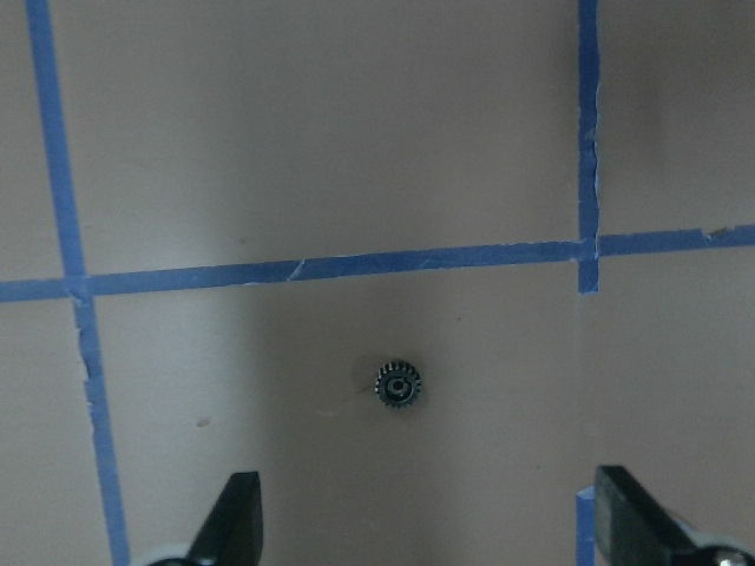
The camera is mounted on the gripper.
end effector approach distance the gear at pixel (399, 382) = 11 cm
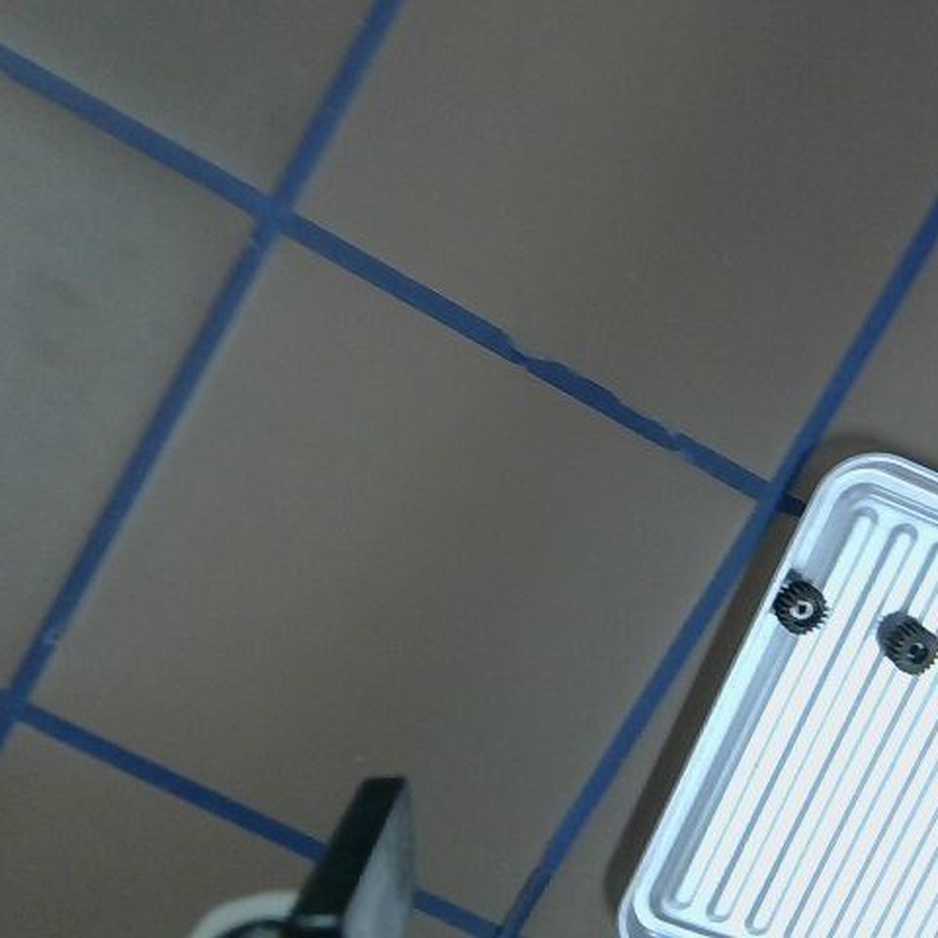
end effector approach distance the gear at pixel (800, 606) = 24 cm
